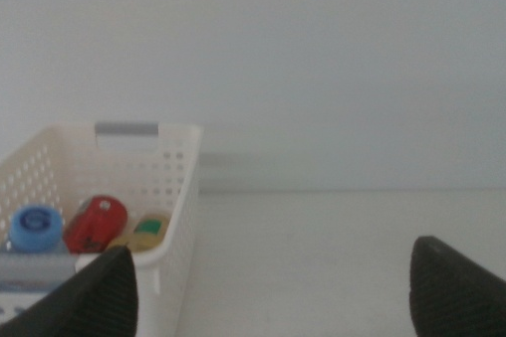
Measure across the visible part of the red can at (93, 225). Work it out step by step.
Physical size ≈ 4.9 cm
Opposite edges: (77, 214), (113, 239)
Size in the image = sqrt((113 - 77)^2 + (239 - 214)^2) = 44 px
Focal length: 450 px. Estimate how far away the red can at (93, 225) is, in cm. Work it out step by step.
Distance = focal length * physical size / size in the image = 450 * 4.9 / 44 = 50.1 cm
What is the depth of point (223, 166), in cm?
66.3
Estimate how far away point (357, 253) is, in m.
0.542
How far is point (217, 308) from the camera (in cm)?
45.8
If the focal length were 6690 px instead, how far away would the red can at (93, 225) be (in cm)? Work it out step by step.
Distance = focal length * physical size / size in the image = 6690 * 4.9 / 44 = 745.0 cm
